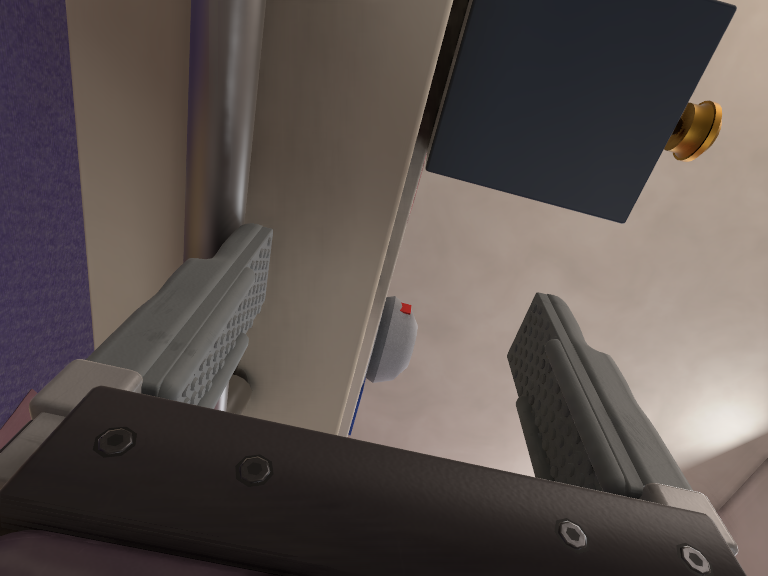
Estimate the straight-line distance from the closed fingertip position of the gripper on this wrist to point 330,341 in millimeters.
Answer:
66

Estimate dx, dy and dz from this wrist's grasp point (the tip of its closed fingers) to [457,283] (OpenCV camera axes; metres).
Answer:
(0.343, -0.024, 1.978)

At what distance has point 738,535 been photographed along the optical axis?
2.45 metres

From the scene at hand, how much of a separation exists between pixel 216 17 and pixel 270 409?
0.584 ft

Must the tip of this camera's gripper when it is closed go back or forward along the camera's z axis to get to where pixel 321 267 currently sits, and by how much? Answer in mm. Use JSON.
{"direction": "forward", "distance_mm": 38}

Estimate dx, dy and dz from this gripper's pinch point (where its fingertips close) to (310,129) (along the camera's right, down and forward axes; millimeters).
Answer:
(-32, -61, 13)

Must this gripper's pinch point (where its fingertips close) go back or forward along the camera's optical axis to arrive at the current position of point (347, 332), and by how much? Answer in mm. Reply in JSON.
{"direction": "forward", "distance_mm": 52}

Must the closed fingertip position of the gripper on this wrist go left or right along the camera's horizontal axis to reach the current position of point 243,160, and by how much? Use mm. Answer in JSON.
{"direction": "left", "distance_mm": 45}

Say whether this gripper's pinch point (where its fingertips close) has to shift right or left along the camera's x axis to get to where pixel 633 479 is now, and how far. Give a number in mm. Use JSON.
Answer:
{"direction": "right", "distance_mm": 43}

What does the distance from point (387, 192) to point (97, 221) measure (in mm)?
126

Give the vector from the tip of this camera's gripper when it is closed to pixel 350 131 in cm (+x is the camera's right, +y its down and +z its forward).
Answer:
(-1.7, -6.0, 1.1)

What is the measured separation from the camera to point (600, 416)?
3.95 inches

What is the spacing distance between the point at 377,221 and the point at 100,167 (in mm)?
114

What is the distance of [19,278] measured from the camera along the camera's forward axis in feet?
1.91

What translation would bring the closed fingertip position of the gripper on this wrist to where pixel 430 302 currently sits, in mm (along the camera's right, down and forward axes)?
(222, 68, 2039)

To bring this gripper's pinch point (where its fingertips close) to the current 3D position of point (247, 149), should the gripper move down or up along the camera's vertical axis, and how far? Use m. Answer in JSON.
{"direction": "up", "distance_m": 0.043}

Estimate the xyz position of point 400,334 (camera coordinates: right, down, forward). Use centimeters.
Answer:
(4.1, 11.5, 111.4)

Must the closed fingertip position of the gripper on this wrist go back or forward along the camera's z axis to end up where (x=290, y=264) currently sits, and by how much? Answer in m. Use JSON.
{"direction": "forward", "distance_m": 0.039}

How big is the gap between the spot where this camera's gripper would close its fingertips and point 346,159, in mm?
57

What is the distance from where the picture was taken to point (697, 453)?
2.44 meters
